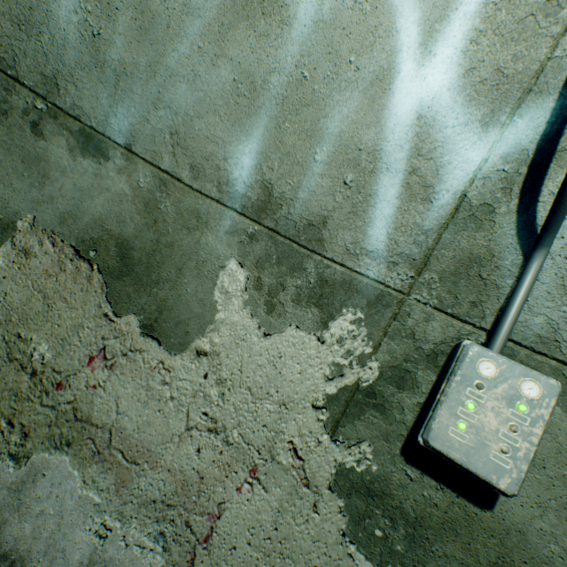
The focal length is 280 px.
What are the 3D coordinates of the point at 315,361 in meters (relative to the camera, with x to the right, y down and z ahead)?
(0.15, 0.35, 1.28)

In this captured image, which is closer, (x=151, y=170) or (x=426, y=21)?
(x=426, y=21)

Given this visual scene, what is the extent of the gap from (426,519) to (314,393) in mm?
583

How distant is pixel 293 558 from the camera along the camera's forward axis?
1147mm

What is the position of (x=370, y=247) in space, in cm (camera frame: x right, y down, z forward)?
(38, -16, 124)

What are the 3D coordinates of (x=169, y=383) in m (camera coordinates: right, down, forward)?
(-0.55, 0.49, 1.38)

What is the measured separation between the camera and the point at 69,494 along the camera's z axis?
4.40 ft

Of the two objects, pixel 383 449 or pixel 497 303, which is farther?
pixel 383 449

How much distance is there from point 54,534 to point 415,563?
5.18 ft

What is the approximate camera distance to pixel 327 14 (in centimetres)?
109

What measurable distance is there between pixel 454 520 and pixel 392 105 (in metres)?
1.57

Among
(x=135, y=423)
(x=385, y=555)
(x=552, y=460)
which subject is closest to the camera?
(x=552, y=460)

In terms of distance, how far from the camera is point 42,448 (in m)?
1.38

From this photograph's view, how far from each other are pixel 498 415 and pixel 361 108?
122cm

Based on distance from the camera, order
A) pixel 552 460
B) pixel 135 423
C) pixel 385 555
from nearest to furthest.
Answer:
pixel 552 460 < pixel 385 555 < pixel 135 423

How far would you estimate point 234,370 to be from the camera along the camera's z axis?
136 centimetres

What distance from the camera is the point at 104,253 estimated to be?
1429 mm

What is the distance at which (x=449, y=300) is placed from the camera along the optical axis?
114 centimetres

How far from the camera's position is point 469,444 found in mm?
905

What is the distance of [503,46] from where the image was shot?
94 centimetres

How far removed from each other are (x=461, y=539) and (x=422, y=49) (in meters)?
1.76

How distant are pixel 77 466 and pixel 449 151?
7.04 ft

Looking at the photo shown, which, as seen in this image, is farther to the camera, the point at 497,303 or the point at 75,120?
the point at 75,120
